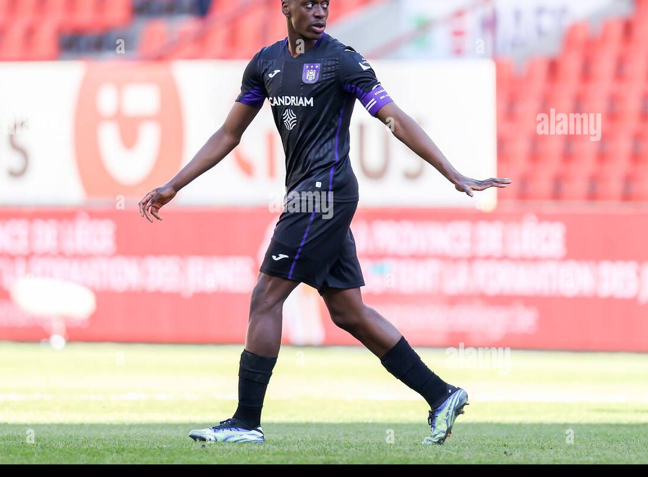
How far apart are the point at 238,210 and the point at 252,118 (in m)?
6.97

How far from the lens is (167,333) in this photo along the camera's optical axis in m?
13.3

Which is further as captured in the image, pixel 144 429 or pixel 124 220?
pixel 124 220

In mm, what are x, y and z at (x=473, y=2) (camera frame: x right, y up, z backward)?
(1845, 2901, -15597)

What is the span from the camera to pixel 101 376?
10631 mm

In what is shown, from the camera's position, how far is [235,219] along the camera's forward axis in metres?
13.3

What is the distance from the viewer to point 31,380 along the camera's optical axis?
404 inches

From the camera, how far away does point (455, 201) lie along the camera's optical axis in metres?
13.2

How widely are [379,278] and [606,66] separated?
4789 mm

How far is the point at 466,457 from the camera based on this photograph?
543 centimetres

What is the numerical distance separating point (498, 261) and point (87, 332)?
4375 millimetres

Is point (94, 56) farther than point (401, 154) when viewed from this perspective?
Yes

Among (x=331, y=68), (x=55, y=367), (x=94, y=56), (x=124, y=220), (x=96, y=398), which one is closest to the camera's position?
(x=331, y=68)

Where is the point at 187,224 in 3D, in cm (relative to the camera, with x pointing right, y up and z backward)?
(-144, 15, -1336)

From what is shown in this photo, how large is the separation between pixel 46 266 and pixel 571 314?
5458 mm

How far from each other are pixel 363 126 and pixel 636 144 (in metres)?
3.44

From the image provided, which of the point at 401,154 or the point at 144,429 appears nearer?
the point at 144,429

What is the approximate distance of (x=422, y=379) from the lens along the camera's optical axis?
6139 mm

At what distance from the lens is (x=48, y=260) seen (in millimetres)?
13357

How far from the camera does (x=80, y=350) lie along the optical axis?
12.8m

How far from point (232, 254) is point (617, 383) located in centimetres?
451

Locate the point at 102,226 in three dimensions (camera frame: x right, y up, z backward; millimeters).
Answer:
(-2353, 127, -13381)

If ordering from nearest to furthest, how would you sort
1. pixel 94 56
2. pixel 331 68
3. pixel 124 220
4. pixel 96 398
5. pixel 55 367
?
pixel 331 68 → pixel 96 398 → pixel 55 367 → pixel 124 220 → pixel 94 56
